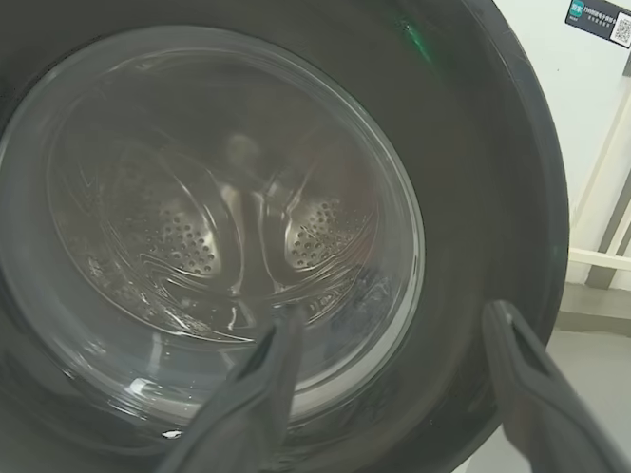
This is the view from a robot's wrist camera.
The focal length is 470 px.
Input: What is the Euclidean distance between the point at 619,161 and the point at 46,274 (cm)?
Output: ~173.8 cm
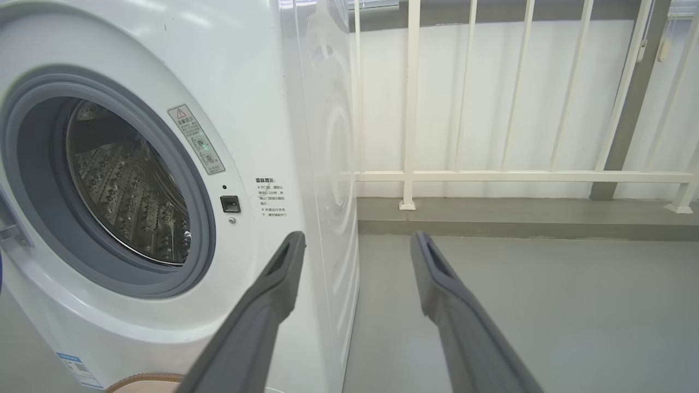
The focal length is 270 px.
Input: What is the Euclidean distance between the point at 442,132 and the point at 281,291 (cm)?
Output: ~127.1 cm
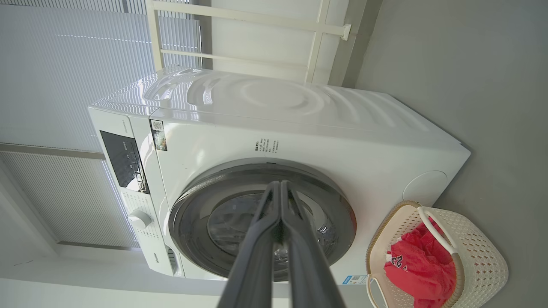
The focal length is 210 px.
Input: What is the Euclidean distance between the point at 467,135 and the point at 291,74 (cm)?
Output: ~96.3 cm
